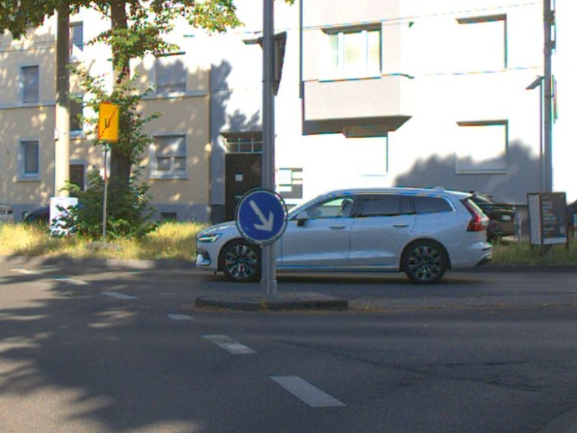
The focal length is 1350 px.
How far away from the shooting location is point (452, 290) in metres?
19.2

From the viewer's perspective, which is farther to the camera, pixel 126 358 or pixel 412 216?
pixel 412 216

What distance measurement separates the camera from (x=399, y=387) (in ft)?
33.1

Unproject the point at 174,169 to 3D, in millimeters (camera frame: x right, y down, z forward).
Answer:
(-4289, -1690, 50232)

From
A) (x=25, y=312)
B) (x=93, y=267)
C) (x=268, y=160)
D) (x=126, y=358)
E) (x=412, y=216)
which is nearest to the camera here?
(x=126, y=358)

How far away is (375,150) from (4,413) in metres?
36.4

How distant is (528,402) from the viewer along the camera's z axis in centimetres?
939

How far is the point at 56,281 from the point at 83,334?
839cm

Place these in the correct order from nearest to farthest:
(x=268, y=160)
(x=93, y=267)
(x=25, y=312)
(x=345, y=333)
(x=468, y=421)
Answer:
(x=468, y=421) < (x=345, y=333) < (x=25, y=312) < (x=93, y=267) < (x=268, y=160)

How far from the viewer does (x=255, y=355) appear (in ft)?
39.1

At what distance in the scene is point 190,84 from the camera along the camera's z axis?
49.5 metres

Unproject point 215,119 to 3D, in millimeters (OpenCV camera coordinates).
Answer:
(-2622, -3323, 48684)

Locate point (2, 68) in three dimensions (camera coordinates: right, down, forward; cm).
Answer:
(-1195, -591, 5545)

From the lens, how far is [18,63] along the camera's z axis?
54.8 meters

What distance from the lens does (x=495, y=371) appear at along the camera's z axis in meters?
11.2

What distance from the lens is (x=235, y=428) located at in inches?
335

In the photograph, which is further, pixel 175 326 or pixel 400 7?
pixel 400 7

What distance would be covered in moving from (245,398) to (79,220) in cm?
1926

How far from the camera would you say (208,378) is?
34.7ft

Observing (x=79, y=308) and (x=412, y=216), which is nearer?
(x=79, y=308)

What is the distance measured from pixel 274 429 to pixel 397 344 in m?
4.45

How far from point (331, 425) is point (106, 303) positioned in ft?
30.4

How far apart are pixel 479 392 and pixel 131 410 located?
257 cm
